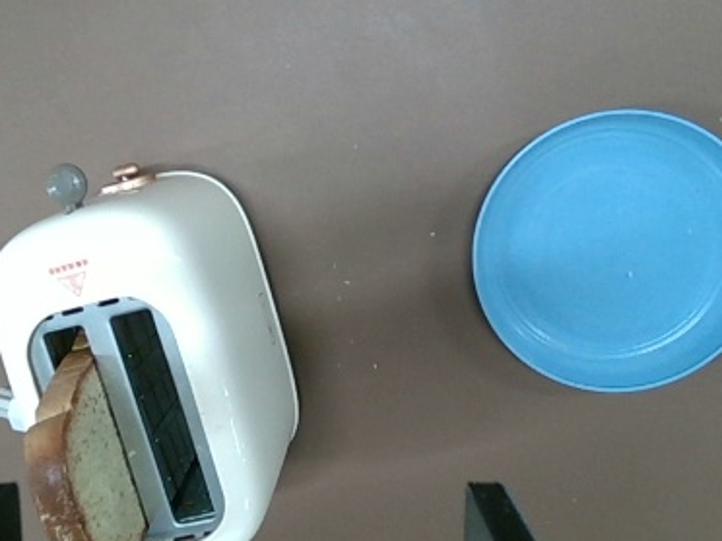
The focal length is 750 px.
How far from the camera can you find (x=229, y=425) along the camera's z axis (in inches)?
16.76

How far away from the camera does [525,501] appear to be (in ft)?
1.988

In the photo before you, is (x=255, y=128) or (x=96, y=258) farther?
(x=255, y=128)

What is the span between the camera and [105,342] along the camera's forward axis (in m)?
0.416

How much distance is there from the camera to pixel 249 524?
0.443 metres

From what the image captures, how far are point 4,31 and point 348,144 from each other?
271 millimetres

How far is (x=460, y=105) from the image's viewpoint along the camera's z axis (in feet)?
1.754

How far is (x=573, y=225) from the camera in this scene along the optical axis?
0.548 m

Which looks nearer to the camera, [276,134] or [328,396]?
[276,134]

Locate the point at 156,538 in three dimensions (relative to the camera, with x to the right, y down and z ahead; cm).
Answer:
(-12.1, 15.8, 44.6)

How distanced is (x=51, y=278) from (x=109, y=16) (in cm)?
22.7

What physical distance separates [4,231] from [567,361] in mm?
438

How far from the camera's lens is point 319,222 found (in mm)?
558

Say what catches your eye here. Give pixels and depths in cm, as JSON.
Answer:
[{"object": "blue plate", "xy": [622, 249], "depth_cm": 55.2}, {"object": "white toaster", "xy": [220, 303], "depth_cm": 43.3}]

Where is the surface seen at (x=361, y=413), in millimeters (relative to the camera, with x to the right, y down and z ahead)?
(0, 110, 594)

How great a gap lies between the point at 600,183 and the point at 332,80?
0.202 metres

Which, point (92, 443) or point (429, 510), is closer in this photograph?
point (92, 443)

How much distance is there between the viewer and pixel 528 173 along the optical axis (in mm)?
535
